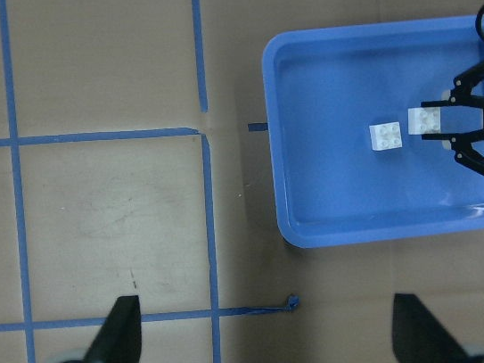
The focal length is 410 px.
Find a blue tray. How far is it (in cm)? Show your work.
Location: (338, 81)
Edge pixels: (381, 24), (402, 237)
Apparent size = sqrt((402 - 381)**2 + (237 - 24)**2) = 214 px
Physical size ~ 26.7 cm
Distance from the camera = focal length * physical size / apparent size = 410 * 26.7 / 214 = 51.2 cm
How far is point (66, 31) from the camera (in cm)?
52.4
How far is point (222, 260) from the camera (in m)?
0.543
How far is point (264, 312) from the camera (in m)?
0.548
